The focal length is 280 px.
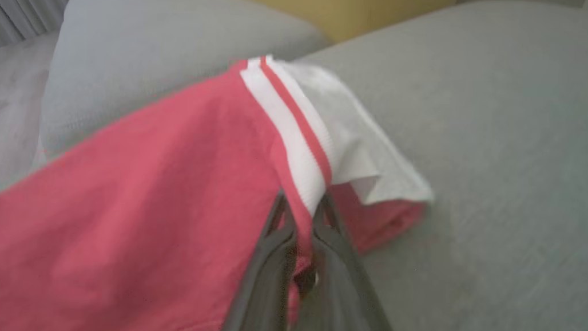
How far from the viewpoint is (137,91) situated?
1.494 ft

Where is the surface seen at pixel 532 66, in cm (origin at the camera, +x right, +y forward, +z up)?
(23.4, 26.0, 9.8)

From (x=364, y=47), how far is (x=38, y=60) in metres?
2.61

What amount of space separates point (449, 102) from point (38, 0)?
12.294ft

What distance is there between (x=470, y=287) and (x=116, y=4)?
48.33 inches

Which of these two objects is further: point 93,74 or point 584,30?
point 93,74

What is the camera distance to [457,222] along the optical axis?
0.498 feet

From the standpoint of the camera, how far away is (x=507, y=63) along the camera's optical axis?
26.7 centimetres

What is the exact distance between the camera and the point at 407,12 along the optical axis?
0.56 m

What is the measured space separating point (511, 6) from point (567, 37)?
0.555ft

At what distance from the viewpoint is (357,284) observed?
0.209ft

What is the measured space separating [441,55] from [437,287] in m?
0.26

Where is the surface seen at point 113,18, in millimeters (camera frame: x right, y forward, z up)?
(-492, 764, 401)

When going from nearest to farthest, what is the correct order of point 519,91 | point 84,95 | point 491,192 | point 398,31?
point 491,192 < point 519,91 < point 398,31 < point 84,95

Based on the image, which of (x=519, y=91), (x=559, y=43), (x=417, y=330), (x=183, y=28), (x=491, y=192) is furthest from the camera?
(x=183, y=28)

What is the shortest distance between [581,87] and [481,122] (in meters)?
0.12

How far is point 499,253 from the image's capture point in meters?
0.14

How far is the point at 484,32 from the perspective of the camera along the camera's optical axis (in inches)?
13.33

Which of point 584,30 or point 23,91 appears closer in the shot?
point 584,30

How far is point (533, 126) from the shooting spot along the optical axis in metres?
0.20

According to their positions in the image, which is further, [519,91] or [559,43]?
[559,43]

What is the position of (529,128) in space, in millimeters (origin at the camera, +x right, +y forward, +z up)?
(173, 196, 27)

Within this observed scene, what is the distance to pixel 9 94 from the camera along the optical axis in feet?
5.12
